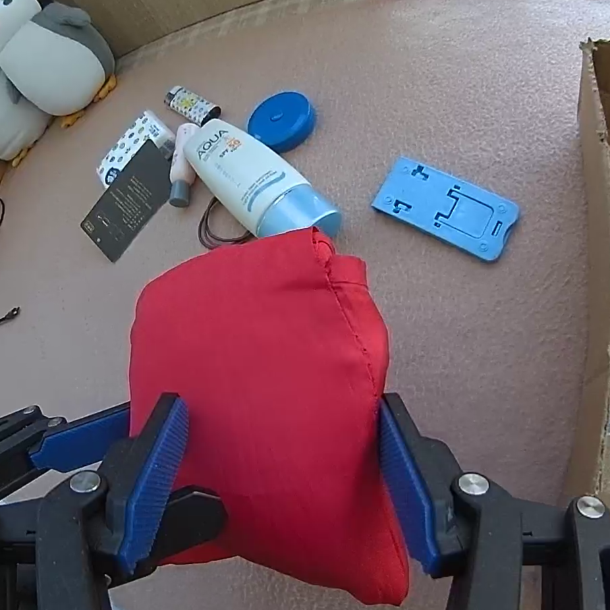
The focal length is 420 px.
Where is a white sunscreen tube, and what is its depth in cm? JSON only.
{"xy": [256, 178], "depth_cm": 24.1}
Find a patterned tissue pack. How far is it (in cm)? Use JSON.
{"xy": [131, 144], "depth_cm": 32.8}
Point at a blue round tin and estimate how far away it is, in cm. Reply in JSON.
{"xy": [281, 119], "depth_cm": 27.0}
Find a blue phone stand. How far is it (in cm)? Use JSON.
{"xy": [448, 208], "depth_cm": 20.3}
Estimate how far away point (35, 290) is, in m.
0.394
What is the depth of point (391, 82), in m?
0.251
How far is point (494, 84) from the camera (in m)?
0.213
